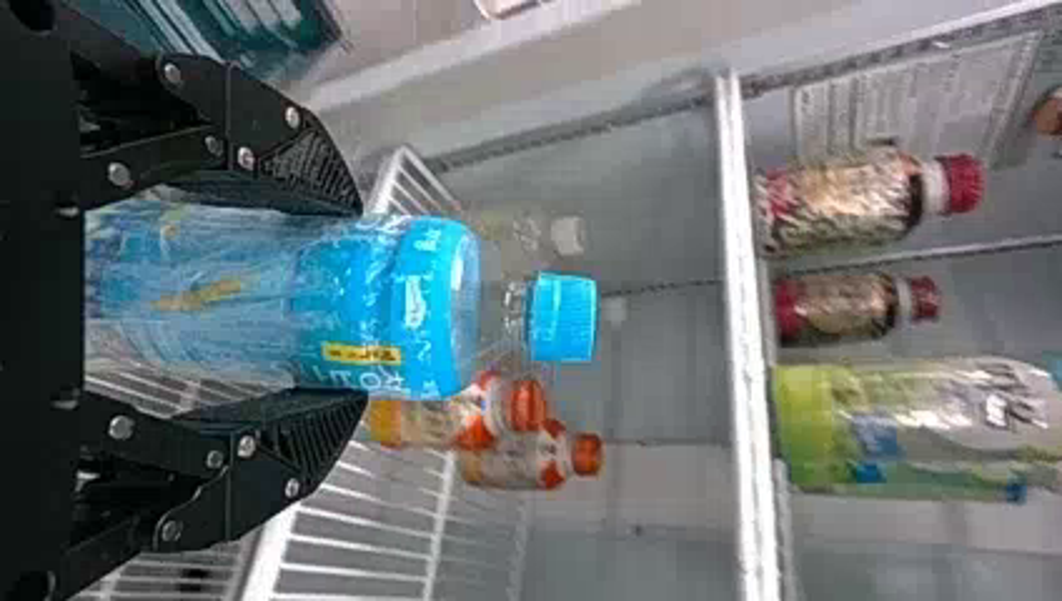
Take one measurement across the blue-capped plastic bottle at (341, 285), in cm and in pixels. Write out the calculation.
Physical size: about 5.8 cm
Opposite edges: (334, 387), (346, 220)
Size in the image = sqrt((346 - 334)^2 + (387 - 220)^2) = 167 px
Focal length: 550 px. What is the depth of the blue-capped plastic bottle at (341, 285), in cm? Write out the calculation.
Depth = focal length * physical size / size in the image = 550 * 5.8 / 167 = 19.1 cm
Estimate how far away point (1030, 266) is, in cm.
51.6
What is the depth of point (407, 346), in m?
0.178
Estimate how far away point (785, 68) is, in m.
0.377
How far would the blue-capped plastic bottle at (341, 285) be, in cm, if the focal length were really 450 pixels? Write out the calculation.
Depth = focal length * physical size / size in the image = 450 * 5.8 / 167 = 15.6 cm
